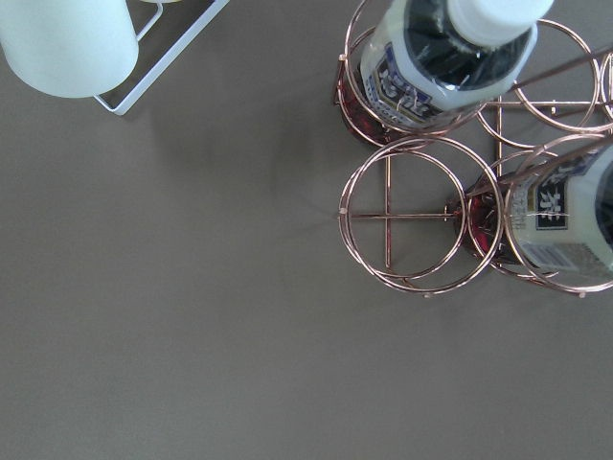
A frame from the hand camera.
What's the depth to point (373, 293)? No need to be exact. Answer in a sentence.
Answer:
I'd say 0.36 m.
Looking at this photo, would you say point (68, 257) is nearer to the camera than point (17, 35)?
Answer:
no
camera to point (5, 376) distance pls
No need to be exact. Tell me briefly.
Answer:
0.36 m from the camera.
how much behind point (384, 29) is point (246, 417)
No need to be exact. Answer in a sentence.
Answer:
Point (246, 417) is 0.13 m farther back.
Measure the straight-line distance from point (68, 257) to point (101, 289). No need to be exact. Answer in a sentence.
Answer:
It comes to 0.04 m.
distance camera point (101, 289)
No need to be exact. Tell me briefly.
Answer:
Depth: 0.36 m.
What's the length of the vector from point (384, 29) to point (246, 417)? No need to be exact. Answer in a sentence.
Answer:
My estimate is 0.30 m.
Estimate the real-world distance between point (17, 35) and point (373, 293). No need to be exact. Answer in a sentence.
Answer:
It's about 0.28 m.
